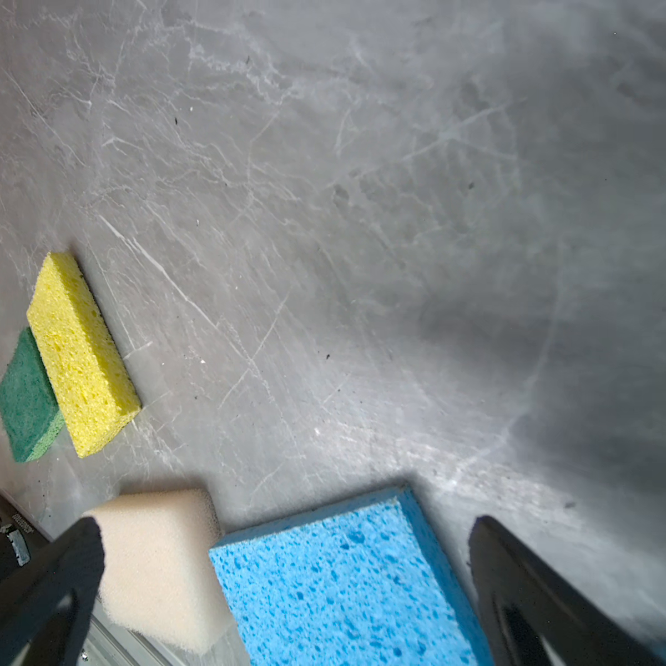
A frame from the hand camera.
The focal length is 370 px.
Check whether the green sponge at pixel (28, 408) sits less than 51 centimetres away from the jaw tips.
A. No B. Yes
B
As viewed from the wrist camera, by how much is the blue sponge at pixel (339, 581) above or below the gripper's line?
A. up: 7 centimetres B. down: 7 centimetres
B
would 2 centimetres of forward travel leave the gripper short of the blue sponge at pixel (339, 581)
A. Yes B. No
A
how much to nudge the hand left or right for the bright yellow sponge at pixel (99, 400)
A. left: 13 centimetres B. right: 13 centimetres
A
What lateral offset separates the blue sponge at pixel (339, 581) from the gripper's fingertips?
A. left: 2 centimetres B. right: 2 centimetres
B
